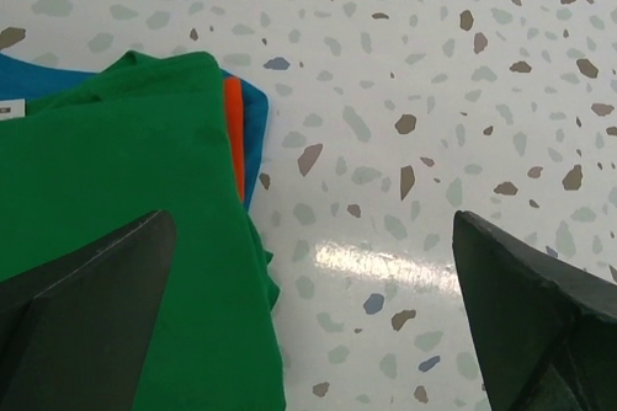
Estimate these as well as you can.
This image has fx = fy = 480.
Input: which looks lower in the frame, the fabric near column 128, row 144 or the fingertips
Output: the fingertips
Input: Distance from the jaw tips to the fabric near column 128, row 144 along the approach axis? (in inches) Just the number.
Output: 3.8
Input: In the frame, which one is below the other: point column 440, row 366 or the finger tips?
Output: point column 440, row 366
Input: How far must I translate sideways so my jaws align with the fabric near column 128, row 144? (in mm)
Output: left: 107
